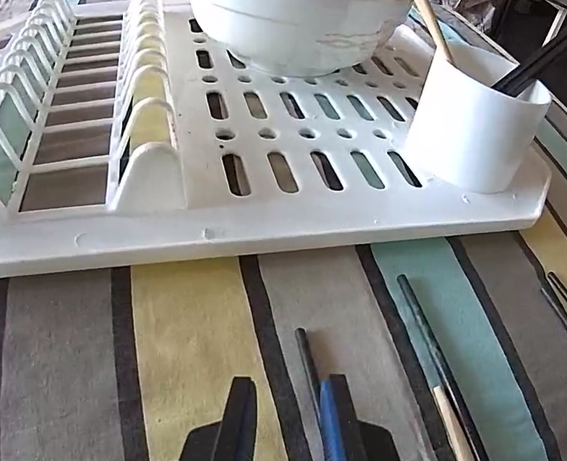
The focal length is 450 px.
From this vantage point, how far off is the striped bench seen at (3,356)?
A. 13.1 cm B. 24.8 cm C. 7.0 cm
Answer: A
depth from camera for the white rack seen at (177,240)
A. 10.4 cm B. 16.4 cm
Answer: B
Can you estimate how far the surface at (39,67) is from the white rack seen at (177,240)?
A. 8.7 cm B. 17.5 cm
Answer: B
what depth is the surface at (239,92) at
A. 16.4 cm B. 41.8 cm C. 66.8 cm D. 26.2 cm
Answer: D
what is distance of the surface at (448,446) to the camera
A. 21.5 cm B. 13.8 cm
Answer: B
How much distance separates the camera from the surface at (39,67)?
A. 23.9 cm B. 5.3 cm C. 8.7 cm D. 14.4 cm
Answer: A
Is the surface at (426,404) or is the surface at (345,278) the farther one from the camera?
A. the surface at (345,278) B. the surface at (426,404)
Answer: A
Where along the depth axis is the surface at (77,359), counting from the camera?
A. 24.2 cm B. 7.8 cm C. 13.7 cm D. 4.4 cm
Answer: C
